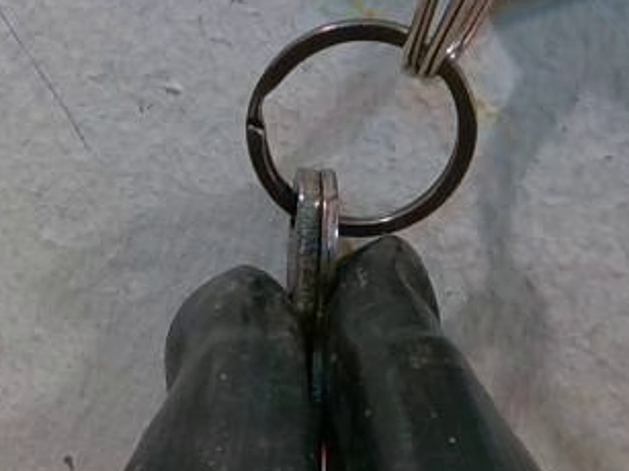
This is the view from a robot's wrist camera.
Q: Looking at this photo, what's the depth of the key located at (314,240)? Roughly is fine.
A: ~11 cm
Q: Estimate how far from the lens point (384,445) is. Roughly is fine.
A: ~7 cm
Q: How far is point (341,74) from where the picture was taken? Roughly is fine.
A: ~11 cm
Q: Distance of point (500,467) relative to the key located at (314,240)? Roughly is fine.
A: ~5 cm
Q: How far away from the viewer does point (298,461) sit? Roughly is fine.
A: ~6 cm
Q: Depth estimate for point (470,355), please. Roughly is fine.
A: ~11 cm
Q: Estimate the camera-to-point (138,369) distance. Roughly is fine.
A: ~13 cm
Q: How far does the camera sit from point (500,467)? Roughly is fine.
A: ~6 cm
